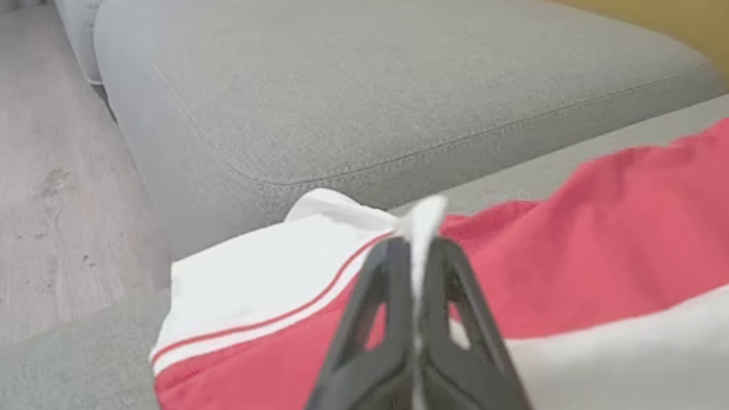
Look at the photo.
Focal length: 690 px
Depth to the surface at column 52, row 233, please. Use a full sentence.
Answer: The surface at column 52, row 233 appears at a camera distance of 122.4 centimeters.
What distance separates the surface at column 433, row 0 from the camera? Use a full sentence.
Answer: The distance between the lens and the surface at column 433, row 0 is 89.5 centimeters.
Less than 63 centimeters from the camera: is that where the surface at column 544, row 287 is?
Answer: yes
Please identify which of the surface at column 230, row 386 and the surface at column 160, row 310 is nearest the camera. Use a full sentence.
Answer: In the comparison between the surface at column 230, row 386 and the surface at column 160, row 310, the closer to the camera is the surface at column 230, row 386.
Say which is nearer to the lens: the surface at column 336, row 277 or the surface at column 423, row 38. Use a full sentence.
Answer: Checking the surface at column 336, row 277 against the surface at column 423, row 38, the one with less depth is the surface at column 336, row 277.
